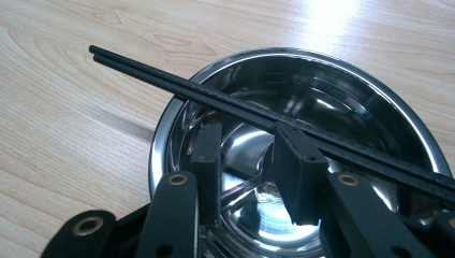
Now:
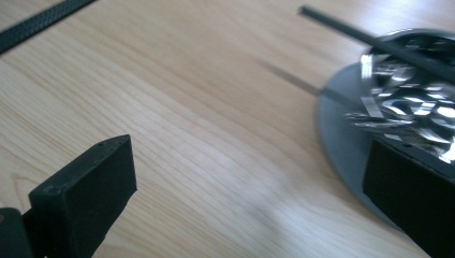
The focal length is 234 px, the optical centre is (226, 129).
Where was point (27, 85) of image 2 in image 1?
out of view
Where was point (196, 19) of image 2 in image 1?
[21, 67]
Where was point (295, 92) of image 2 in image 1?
[135, 148]
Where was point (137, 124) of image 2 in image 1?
out of view
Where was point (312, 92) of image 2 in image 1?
hidden
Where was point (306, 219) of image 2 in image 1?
out of view
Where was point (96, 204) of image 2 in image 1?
on the gripper
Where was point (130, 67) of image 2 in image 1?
out of view
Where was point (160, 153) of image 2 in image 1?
out of view
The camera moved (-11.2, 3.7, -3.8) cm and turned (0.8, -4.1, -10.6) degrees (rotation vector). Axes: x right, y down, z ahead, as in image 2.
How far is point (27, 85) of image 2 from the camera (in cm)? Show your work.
Match in image 1: out of view, so can't triangulate
Depth ≈ 18.8 cm
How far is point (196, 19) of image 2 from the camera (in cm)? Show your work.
Match in image 1: (21, 67)
Lens distortion: small
Without the rotation = (21, 67) rotated by (-0.8, 4.1, 10.6) degrees = (63, 41)
Shift in x = 63 - 196 = -133 px
Pixels from centre = 63 - 226 = -163 px
Depth = (focal length · move right - pixels from centre · move ahead) / shift = (234 · (-11.2) - (-163) · (-3.8)) / (-133) = (-2620.8 - 619.4) / (-133) = -3240.2 / (-133) = 24.4 cm
